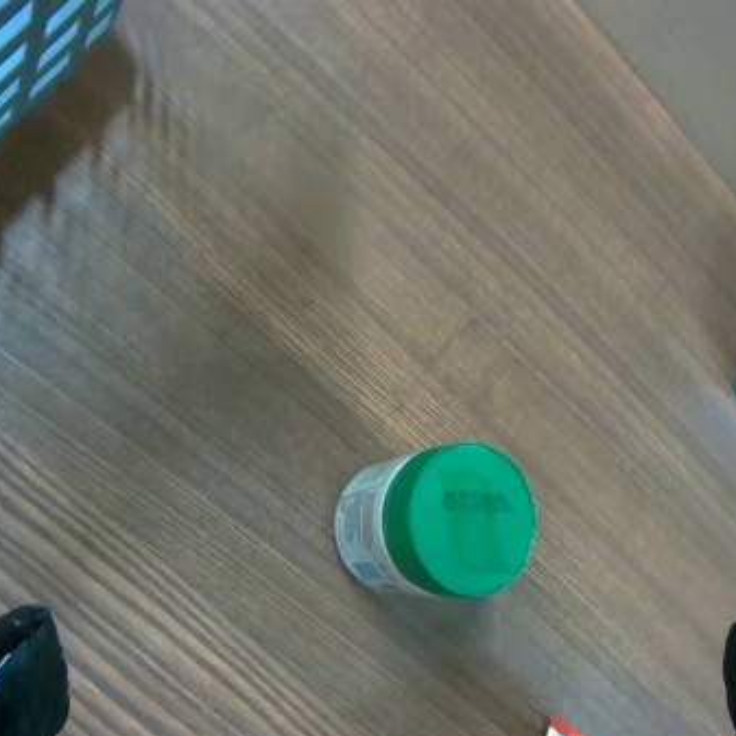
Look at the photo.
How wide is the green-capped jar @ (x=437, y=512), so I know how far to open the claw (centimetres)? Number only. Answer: 6.1
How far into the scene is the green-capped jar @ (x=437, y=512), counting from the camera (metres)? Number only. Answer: 0.297
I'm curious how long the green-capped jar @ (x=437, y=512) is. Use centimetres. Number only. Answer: 9.7
